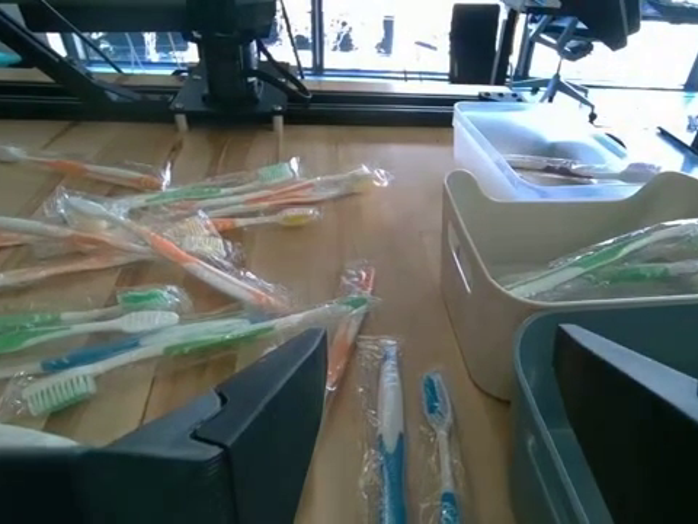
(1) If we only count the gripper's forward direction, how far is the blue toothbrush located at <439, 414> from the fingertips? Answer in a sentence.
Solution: Counting only the direction the gripper points, the blue toothbrush located at <439, 414> is ahead of the jaw tips by 10.7cm.
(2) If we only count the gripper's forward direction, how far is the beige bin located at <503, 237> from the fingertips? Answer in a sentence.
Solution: Counting only the direction the gripper points, the beige bin located at <503, 237> is ahead of the jaw tips by 24.0cm.
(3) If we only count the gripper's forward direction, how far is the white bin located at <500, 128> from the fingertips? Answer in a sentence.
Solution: Counting only the direction the gripper points, the white bin located at <500, 128> is ahead of the jaw tips by 41.5cm.
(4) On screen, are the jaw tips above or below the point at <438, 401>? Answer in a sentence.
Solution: The jaw tips appear above the point at <438, 401> in the shot.
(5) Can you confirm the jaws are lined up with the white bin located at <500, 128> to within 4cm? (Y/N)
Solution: N
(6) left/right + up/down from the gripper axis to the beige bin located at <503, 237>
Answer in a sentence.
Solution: In the gripper's own frame, pointing the fingers straight at the beige bin located at <503, 237> calls for a shift of 6.2cm right and 5.1cm down.
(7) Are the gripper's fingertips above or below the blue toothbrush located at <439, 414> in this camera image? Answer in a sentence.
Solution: The gripper's fingertips appear above the blue toothbrush located at <439, 414> in the camera image.
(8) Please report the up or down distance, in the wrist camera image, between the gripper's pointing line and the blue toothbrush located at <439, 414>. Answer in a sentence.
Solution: On the wrist cam picture, the blue toothbrush located at <439, 414> is away from where the fingers aim, vertically, by 10.5cm down.
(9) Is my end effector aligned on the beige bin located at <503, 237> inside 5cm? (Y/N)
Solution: N
